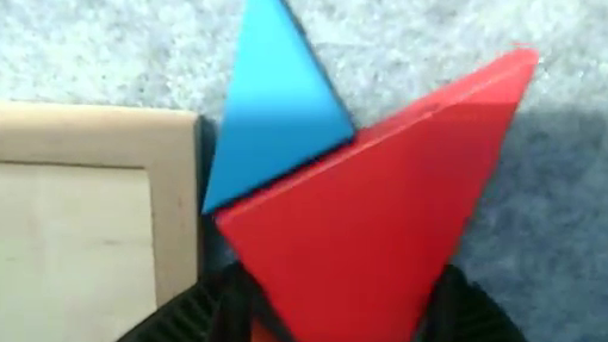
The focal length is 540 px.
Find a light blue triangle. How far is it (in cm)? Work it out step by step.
Position in the image: (286, 118)
Opposite edges: (230, 90), (348, 115)
Size in pixels = sqrt((348 - 230)**2 + (115 - 90)**2) = 121 px
Real size ~ 2.3 cm
Distance from the camera = focal length * real size / size in pixels = 540 * 2.3 / 121 = 10.3 cm
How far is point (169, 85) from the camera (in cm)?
10.8
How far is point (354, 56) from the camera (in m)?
0.105
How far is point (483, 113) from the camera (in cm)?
10.0
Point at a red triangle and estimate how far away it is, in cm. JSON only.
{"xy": [347, 243], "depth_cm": 11.1}
